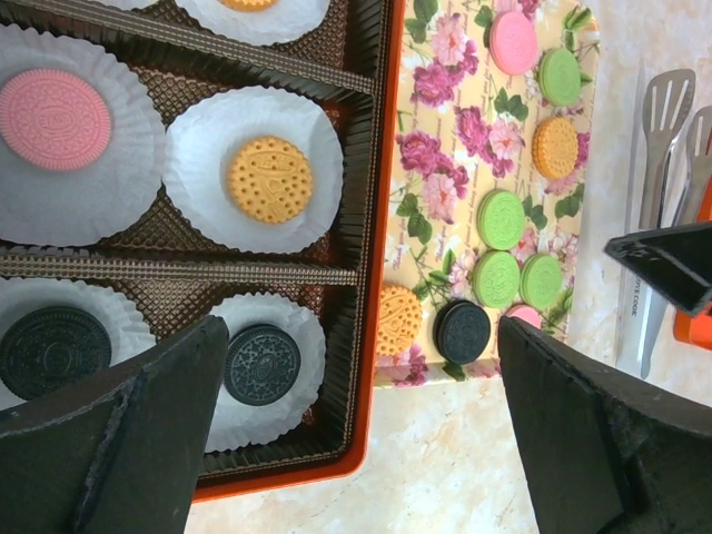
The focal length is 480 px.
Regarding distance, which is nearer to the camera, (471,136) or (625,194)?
(471,136)

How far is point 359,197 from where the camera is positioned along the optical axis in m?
0.27

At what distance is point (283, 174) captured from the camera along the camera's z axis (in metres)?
0.27

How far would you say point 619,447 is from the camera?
0.08m

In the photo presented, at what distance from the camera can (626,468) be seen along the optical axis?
7.7cm

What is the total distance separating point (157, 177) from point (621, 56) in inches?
16.47

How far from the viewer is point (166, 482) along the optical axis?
10.5 centimetres

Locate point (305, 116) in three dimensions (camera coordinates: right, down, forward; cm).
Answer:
(-2.9, -8.7, 27.7)

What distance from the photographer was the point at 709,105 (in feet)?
1.56

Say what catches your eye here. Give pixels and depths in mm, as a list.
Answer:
- orange box [270,481]: 246 mm

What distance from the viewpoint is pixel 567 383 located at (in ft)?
0.32

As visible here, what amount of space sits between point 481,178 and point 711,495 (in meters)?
0.32

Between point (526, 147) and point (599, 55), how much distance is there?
129 mm

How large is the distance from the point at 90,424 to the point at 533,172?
37.2cm

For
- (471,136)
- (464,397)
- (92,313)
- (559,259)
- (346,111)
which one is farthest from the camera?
(559,259)

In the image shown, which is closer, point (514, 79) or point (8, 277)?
point (8, 277)

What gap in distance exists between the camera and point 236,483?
24.0 cm

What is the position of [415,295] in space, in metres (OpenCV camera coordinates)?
(0.040, 0.019, 0.325)
